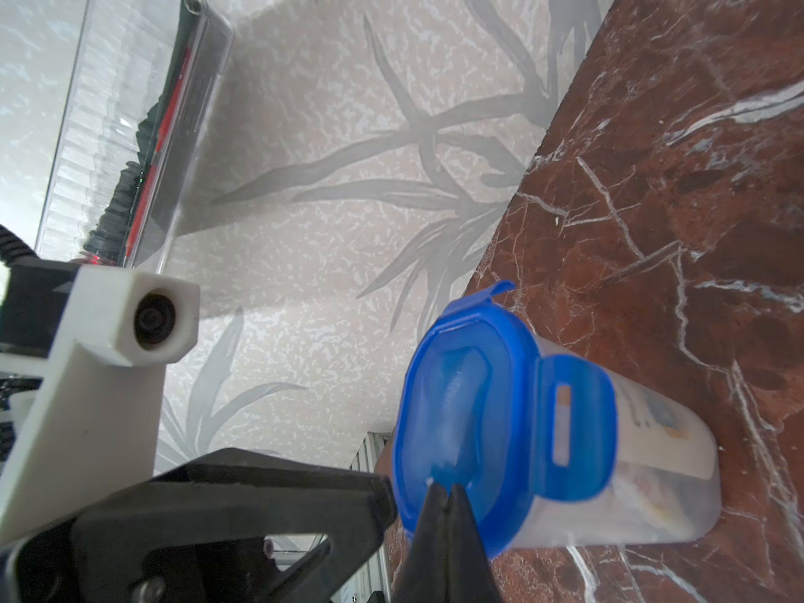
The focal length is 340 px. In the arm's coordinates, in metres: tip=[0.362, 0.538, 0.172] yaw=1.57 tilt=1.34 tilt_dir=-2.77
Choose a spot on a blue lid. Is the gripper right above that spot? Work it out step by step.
Blue lid: pixel (476, 419)
Where the gripper would land: (668, 531)
Offset right in the image ≈ -0.002 m
Offset up in the image ≈ 0.024 m
Image right, in the arm's axes = (cos(yaw), sin(yaw)) = (cos(1.57), sin(1.57)) = (0.001, 1.000)
Image up, in the arm's axes = (-sin(yaw), cos(yaw)) = (-1.000, 0.001)
Move = offset right × image right + offset up × image up = -0.002 × (0.001, 1.000) + 0.024 × (-1.000, 0.001) = (-0.024, -0.002) m
New position = tip + move = (0.362, 0.538) + (-0.024, -0.002) = (0.338, 0.536) m
Length of the move = √((-0.024)² + (-0.002)²) = 0.024 m
Lined up (within 0.02 m)? 0.024 ≥ 0.02, so no
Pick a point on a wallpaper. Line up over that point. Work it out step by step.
Wallpaper: pixel (382, 111)
Where the gripper would land: (668, 531)
Offset right in the image ≈ -0.102 m
Offset up in the image ≈ 0.394 m
Image right, in the arm's axes = (cos(yaw), sin(yaw)) = (cos(1.57), sin(1.57)) = (0.001, 1.000)
Image up, in the arm's axes = (-sin(yaw), cos(yaw)) = (-1.000, 0.001)
Move = offset right × image right + offset up × image up = -0.102 × (0.001, 1.000) + 0.394 × (-1.000, 0.001) = (-0.394, -0.102) m
New position = tip + move = (0.362, 0.538) + (-0.394, -0.102) = (-0.032, 0.436) m
Length of the move = √((-0.394)² + (-0.102)²) = 0.407 m
Lined up to begin with (within 0.02 m)? 0.407 ≥ 0.02, so no
